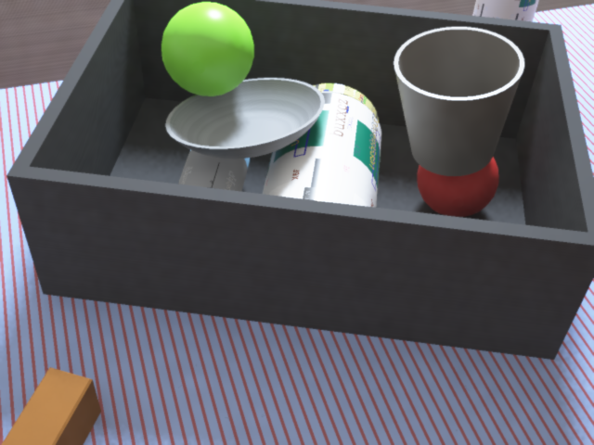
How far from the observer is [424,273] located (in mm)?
508

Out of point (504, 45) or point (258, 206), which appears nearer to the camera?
point (258, 206)

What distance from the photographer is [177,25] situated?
0.578 m

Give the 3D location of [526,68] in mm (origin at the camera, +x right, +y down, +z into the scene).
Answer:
(201, -135, 672)

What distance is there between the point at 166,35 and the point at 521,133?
334 millimetres

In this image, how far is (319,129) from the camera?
1.923ft

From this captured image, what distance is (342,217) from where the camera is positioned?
0.481 m

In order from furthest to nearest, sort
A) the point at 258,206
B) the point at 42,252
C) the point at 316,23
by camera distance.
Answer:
the point at 316,23
the point at 42,252
the point at 258,206

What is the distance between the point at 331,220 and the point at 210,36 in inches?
7.21

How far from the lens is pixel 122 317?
0.566 metres

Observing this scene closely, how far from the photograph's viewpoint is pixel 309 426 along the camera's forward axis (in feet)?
1.670

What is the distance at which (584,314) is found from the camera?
585 mm

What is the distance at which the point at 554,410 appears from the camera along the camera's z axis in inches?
20.67

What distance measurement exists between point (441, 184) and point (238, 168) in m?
0.163

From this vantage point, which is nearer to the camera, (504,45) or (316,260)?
(316,260)

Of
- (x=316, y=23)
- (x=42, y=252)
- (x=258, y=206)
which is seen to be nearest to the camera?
(x=258, y=206)

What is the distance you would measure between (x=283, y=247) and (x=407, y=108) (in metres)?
0.144

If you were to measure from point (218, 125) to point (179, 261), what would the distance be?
0.448 feet

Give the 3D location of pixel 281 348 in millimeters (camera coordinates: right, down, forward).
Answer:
(-11, 90, 552)

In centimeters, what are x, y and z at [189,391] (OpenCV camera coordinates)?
(-7.3, 11.6, 52.4)

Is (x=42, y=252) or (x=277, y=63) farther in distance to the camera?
(x=277, y=63)

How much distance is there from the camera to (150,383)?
1.732ft

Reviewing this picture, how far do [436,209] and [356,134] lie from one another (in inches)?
3.77
